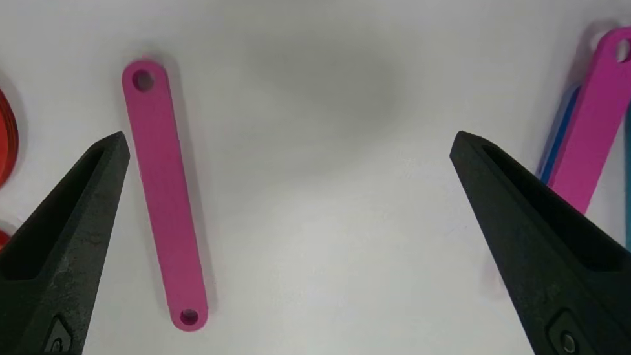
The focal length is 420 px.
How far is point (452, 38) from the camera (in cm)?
17.7
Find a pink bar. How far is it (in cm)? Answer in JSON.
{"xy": [146, 89], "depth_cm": 17.8}
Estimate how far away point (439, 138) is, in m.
0.188
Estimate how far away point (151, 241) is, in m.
0.197
